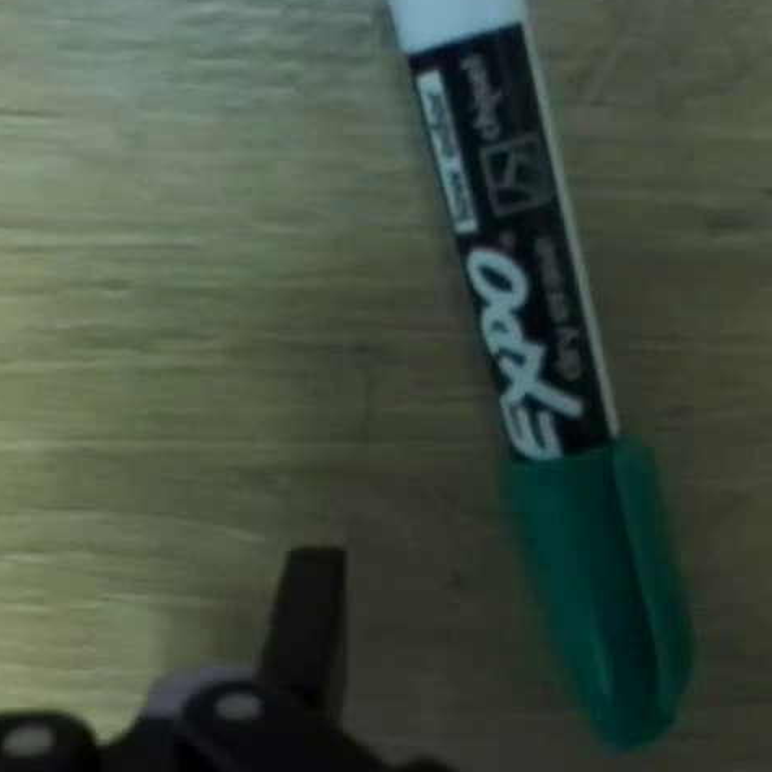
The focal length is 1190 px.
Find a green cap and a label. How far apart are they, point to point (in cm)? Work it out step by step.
Green cap: pixel (584, 496), depth ≈ 18.4 cm
Label: pixel (477, 82), depth ≈ 16.6 cm
Difference across the image ≈ 6.0 cm
Depth difference = 18.4 - 16.6 = 1.8 cm
Straight-line distance = √(difference across the image² + depth difference²) = √(6.0² + 1.8²) = 6.3 cm
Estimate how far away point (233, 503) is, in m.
0.194
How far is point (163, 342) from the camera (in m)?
0.186
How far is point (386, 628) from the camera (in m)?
0.201
